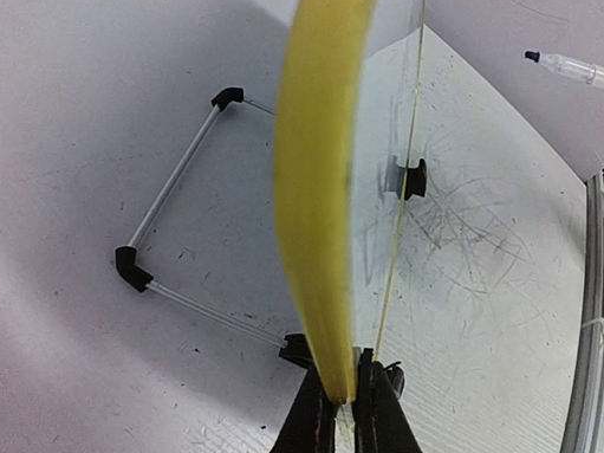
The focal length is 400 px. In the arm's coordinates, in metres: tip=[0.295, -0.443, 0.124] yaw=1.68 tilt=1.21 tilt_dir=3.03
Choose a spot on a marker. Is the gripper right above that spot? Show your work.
Marker: at (593, 75)
Going straight down, the gripper lands at: (231, 408)
Gap right in the picture: about 0.083 m
Gap up in the picture: about 0.107 m
Picture right, in the arm's axes = (cos(yaw), sin(yaw)) = (cos(1.68), sin(1.68)) = (-0.109, 0.994)
Picture up, in the arm's axes = (-sin(yaw), cos(yaw)) = (-0.994, -0.109)
Move = gap right * picture right + gap up * picture up = 0.083 * (-0.109, 0.994) + 0.107 * (-0.994, -0.109) = (-0.115, 0.071) m
Target = tip + move = (0.295, -0.443) + (-0.115, 0.071) = (0.180, -0.372) m
Length of the move = sqrt((-0.115)^2 + 0.071^2) = 0.135 m
Lined up (within 0.02 m)? 0.135 >= 0.02, so no
